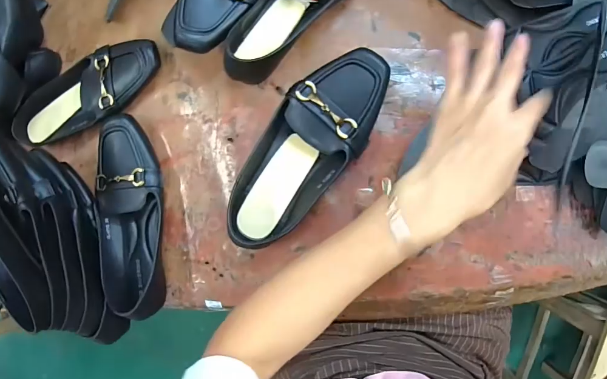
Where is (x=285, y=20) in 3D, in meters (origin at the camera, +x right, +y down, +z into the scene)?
(-0.021, -0.191, 0.392)

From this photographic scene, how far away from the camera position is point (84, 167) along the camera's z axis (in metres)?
0.44

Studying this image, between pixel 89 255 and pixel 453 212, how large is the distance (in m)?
0.39

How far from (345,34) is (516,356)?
1.02 meters

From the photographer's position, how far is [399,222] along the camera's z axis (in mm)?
255

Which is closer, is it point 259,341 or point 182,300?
point 259,341

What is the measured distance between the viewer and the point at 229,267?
1.373 feet

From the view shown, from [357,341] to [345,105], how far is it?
10.97 inches

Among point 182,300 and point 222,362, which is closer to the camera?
point 222,362

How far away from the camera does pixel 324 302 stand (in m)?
0.27

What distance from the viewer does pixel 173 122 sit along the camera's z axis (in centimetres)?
43.0

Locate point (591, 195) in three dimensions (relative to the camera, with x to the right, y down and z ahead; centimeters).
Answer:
(34.9, 0.2, 35.7)

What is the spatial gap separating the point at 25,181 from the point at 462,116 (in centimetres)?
40.7

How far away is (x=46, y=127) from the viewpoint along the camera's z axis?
1.428 ft

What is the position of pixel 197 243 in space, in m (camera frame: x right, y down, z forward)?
(-0.124, 0.062, 0.422)

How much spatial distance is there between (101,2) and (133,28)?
88 millimetres

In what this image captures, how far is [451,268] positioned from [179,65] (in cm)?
39.8

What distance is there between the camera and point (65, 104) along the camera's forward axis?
0.44 meters

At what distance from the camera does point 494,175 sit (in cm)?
24.3

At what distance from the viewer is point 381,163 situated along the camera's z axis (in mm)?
403
